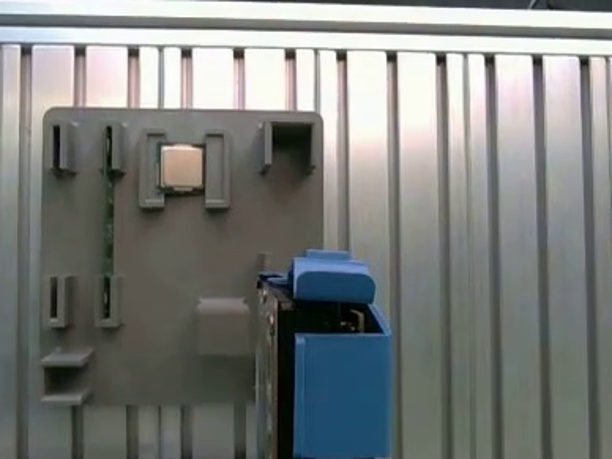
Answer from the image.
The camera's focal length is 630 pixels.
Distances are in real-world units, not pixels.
<question>For the log: distance between the spot at [243, 213] and the spot at [46, 44]?</question>
<answer>The distance from the spot at [243, 213] to the spot at [46, 44] is 19.4 cm.</answer>
<question>Estimate the camera's range to the spot at [81, 248].</question>
<answer>The range from the camera to the spot at [81, 248] is 44.3 cm.</answer>
<question>Range to the spot at [46, 44]?</question>
<answer>In camera coordinates, the spot at [46, 44] has a depth of 45.6 cm.</answer>
<question>Please report the distance between the lens and the spot at [573, 267].</question>
<answer>Relative to the camera, the spot at [573, 267] sits at a depth of 49.9 cm.</answer>
<question>Report the depth value at the spot at [499, 261].</question>
<answer>In camera coordinates, the spot at [499, 261] has a depth of 49.2 cm.</answer>
<question>Depth estimate for the spot at [243, 213], please.</question>
<answer>Seen from the camera, the spot at [243, 213] lies at a depth of 46.1 cm.</answer>
<question>In the actual world, the spot at [507, 361] is how far from the spot at [499, 261]?</question>
<answer>The actual distance between the spot at [507, 361] and the spot at [499, 261] is close to 7.8 cm.</answer>
